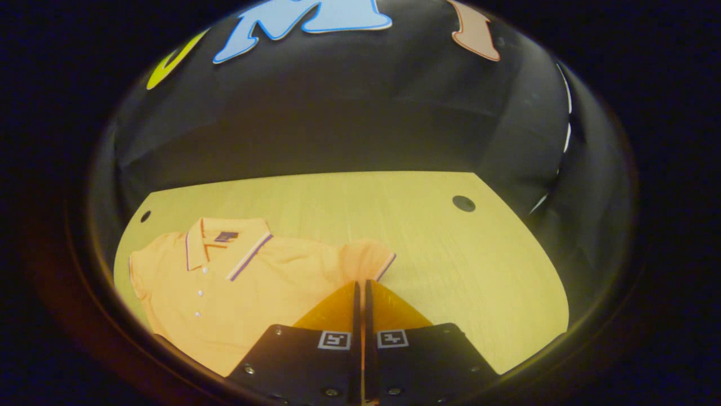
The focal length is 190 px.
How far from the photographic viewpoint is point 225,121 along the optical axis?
241 millimetres

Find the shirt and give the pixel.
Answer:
(265, 282)

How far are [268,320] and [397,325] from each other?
14.7 centimetres

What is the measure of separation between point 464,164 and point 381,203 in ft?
0.923

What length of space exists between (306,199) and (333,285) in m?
0.182

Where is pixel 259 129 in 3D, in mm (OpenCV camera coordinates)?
(-195, -171, 277)

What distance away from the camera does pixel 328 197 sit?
0.317m

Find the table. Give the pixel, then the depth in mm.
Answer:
(450, 265), 217 mm

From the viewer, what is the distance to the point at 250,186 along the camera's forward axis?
33.4cm

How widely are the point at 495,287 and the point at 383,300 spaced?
201 millimetres

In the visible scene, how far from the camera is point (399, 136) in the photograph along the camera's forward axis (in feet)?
1.091

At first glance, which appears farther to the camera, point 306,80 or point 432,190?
point 432,190

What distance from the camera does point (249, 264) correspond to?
196 mm

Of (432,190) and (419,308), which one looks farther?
(432,190)

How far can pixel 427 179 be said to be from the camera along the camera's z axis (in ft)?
1.254

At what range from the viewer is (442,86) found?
244 millimetres

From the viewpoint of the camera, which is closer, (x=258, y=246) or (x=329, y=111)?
(x=258, y=246)

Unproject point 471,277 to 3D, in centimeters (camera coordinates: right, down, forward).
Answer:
(15.3, 10.9, 19.9)

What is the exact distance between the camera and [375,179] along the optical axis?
0.370m
